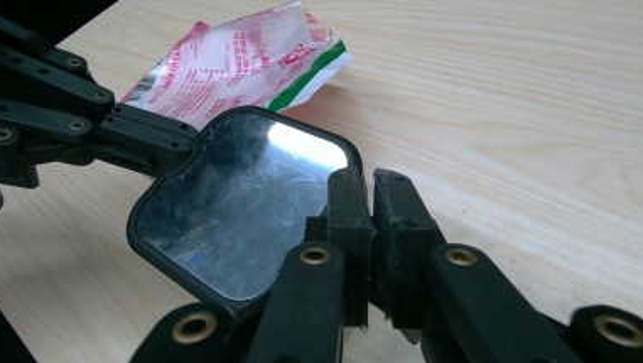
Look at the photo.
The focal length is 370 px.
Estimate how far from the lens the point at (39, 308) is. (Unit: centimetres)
23.8 centimetres.
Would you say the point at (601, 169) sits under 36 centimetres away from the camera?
Yes.
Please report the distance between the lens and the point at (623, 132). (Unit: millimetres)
205 millimetres.
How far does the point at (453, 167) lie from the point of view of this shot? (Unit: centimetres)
22.0 centimetres.
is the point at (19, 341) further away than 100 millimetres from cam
Yes.
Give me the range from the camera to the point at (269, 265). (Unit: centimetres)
11.2 centimetres.
